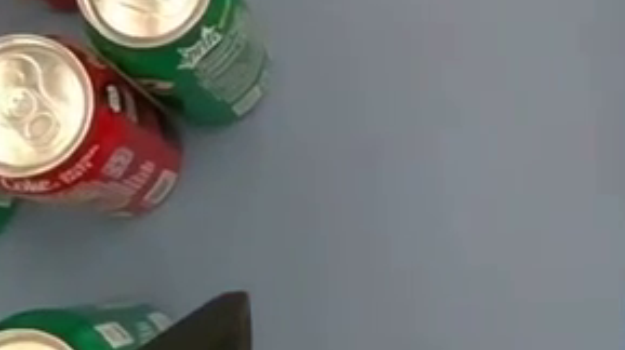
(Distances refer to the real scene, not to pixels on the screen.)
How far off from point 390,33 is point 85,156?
0.188 metres

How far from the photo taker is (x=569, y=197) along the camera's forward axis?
372 mm

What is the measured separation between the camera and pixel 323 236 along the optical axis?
1.238 feet

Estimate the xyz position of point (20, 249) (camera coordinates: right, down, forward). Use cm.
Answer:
(-15.3, 4.0, 38.6)

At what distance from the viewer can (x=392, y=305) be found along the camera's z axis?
0.370 meters

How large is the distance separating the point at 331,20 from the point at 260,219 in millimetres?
117

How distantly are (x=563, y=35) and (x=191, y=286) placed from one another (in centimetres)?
24.6

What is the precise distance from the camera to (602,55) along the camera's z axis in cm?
38.2

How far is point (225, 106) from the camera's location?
0.354m

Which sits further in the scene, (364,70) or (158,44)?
(364,70)

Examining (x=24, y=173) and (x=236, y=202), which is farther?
(x=236, y=202)

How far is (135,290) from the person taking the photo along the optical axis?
379mm

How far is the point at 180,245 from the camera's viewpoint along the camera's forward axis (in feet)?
1.250

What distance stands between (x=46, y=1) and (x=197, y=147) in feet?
0.359

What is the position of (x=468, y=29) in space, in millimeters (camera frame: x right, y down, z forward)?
(88, -81, 389)

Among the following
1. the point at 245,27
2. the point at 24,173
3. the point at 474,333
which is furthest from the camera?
the point at 474,333

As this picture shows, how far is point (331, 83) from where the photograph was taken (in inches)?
15.32

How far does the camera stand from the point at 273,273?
37.6 centimetres

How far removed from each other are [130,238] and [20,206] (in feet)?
0.201

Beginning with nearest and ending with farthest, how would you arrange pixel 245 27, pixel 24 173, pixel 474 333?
pixel 24 173, pixel 245 27, pixel 474 333

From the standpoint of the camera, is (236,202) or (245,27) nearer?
(245,27)

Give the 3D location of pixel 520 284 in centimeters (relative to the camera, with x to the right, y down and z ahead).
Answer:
(11.2, 5.9, 36.7)

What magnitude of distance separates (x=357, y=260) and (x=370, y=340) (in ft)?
0.141
